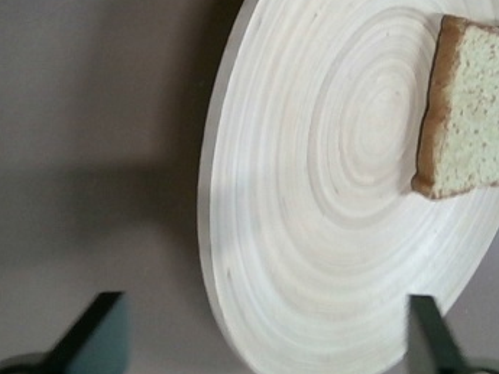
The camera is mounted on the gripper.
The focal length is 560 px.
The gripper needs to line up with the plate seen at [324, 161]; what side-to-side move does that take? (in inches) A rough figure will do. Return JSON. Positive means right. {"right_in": 1}
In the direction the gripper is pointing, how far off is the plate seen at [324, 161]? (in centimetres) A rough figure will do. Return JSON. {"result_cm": 15}
